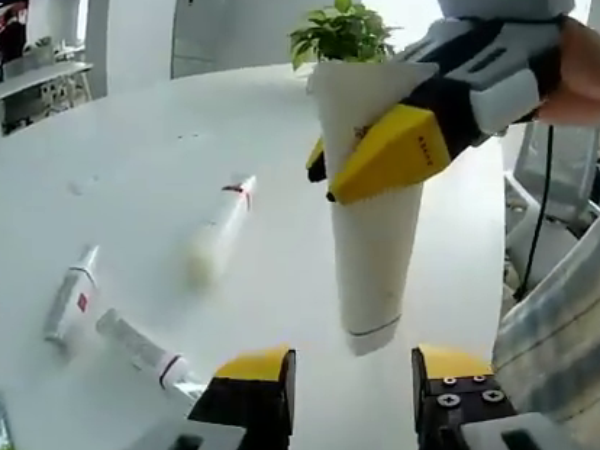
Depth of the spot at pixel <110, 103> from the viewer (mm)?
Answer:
That's 759 millimetres.
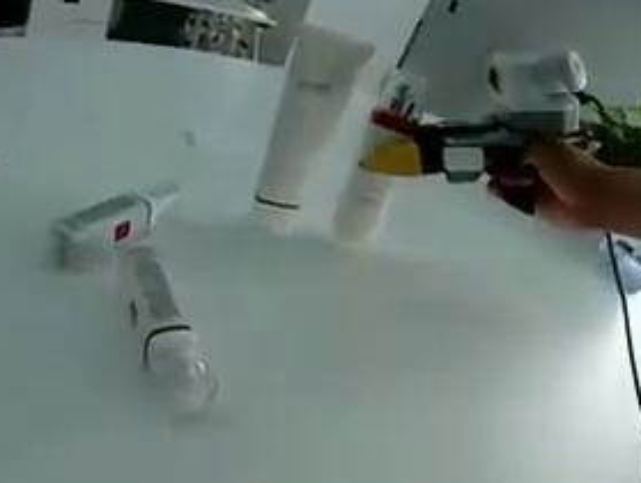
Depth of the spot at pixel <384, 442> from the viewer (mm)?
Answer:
That's 275 millimetres.
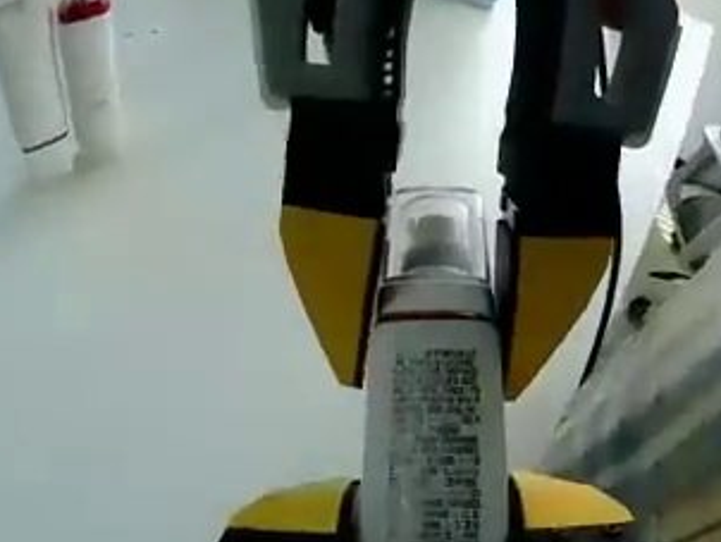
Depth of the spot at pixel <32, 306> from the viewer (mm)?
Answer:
That's 256 millimetres.
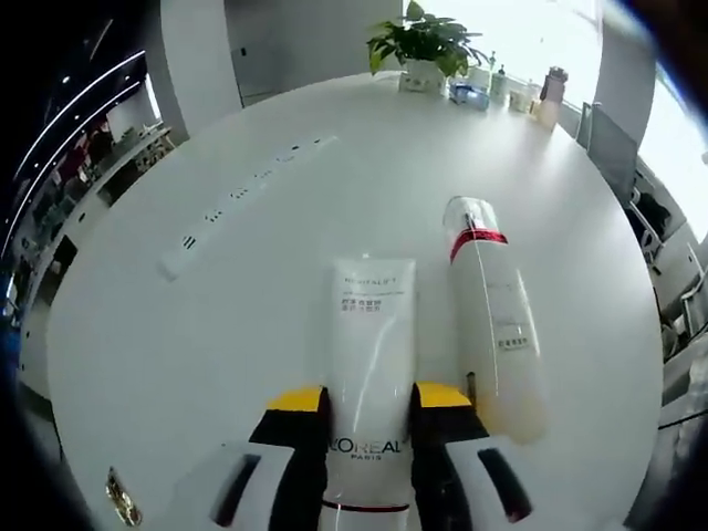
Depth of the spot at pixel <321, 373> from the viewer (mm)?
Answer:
That's 128 millimetres.
